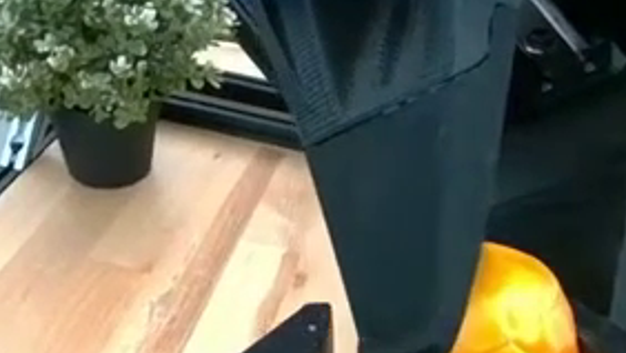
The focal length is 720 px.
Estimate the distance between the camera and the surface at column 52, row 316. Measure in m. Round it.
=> approx. 0.47 m
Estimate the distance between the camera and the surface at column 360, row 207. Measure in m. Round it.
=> approx. 0.10 m
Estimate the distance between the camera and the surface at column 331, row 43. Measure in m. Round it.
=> approx. 0.11 m
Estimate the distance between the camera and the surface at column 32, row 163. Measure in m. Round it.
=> approx. 0.59 m
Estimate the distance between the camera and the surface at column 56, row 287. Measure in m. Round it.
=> approx. 0.49 m
